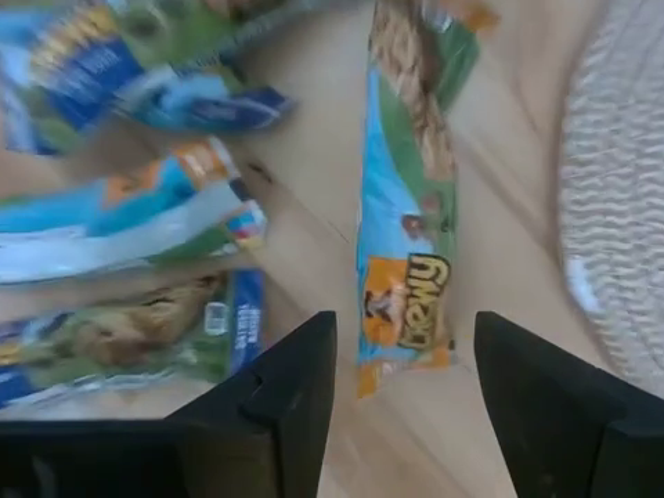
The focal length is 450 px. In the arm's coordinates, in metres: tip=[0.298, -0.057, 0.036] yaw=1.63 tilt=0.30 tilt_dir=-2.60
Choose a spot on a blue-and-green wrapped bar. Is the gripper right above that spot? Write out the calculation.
Blue-and-green wrapped bar: pixel (407, 220)
Where the gripper would land: (411, 307)
Offset right in the picture ≈ -0.001 m
Offset up in the picture ≈ 0.026 m
Picture right, in the arm's axes = (cos(yaw), sin(yaw)) = (cos(1.63), sin(1.63)) = (-0.059, 0.998)
Picture up, in the arm's axes = (-sin(yaw), cos(yaw)) = (-0.998, -0.059)
Move = offset right × picture right + offset up × picture up = -0.001 × (-0.059, 0.998) + 0.026 × (-0.998, -0.059) = (-0.026, -0.003) m
Target = tip + move = (0.298, -0.057) + (-0.026, -0.003) = (0.272, -0.060) m
Length of the move = √((-0.026)² + (-0.003)²) = 0.026 m
Lined up (within 0.02 m)? 0.026 ≥ 0.02, so no
